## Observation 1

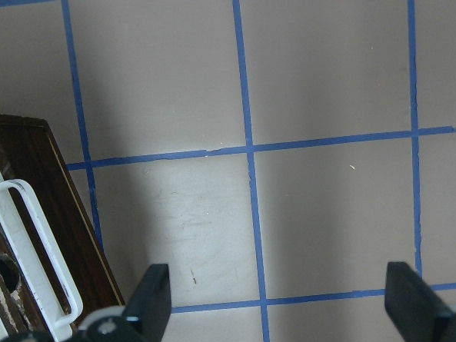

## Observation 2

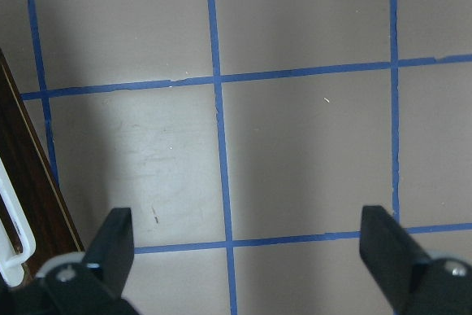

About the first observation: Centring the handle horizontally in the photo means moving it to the right.
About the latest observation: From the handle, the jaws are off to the right as seen in the photo.
